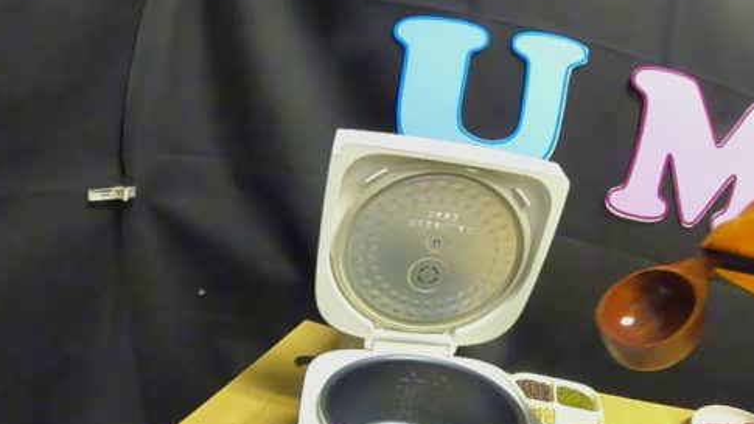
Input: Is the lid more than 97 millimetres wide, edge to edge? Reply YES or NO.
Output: YES
